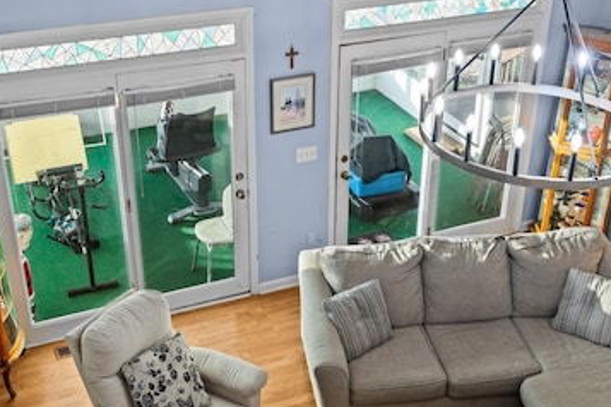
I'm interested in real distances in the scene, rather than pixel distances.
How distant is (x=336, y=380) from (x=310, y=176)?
6.42ft

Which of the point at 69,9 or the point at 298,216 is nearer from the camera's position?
the point at 69,9

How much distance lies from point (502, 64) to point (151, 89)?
287cm

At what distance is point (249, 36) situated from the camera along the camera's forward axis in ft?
18.9

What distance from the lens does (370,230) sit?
7.13 metres

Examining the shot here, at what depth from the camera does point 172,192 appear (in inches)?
245

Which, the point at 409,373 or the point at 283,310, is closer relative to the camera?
the point at 409,373

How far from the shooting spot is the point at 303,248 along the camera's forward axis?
6.77 metres

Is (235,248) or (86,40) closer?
(86,40)

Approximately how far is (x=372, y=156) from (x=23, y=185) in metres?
2.68

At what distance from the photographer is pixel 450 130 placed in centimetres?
708

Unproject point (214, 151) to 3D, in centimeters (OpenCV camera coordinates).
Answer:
(-66, -38, 615)

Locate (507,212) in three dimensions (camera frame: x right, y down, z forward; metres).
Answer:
(1.78, 0.08, 7.48)

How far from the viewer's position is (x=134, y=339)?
481 centimetres

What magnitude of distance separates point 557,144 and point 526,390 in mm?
2521

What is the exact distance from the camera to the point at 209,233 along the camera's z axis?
21.2 ft

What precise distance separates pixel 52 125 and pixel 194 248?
1561 mm

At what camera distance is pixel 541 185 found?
10.3 feet

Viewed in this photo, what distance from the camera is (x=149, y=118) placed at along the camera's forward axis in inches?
229

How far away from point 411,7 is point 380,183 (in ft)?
4.92

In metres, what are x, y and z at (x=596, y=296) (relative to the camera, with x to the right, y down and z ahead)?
(1.87, 0.60, 5.48)
